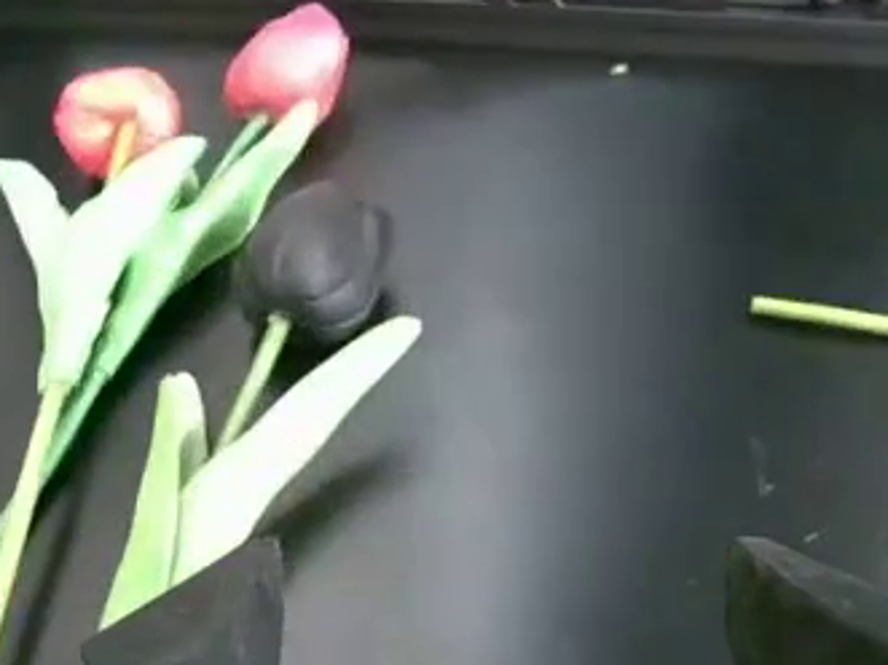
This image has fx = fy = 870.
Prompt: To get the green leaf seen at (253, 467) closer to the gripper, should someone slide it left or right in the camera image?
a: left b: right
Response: b

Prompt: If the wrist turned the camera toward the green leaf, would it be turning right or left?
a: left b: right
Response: a

